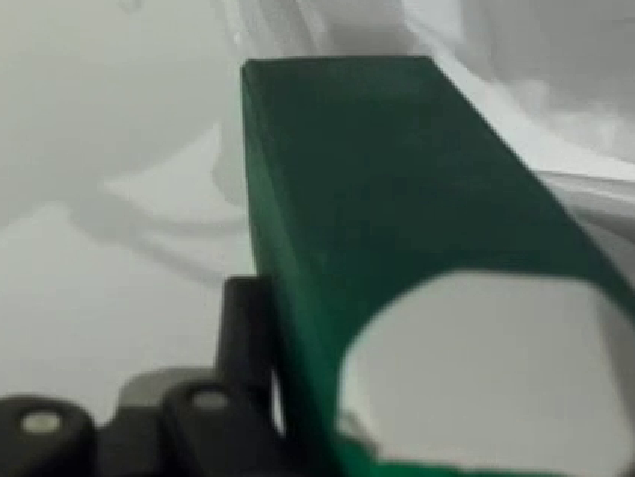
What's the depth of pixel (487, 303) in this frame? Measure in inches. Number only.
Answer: 4.8
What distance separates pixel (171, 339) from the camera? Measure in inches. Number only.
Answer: 16.9
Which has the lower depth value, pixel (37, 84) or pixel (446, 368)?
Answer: pixel (446, 368)
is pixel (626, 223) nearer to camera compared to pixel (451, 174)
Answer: No
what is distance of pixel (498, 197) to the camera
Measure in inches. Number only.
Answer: 5.8
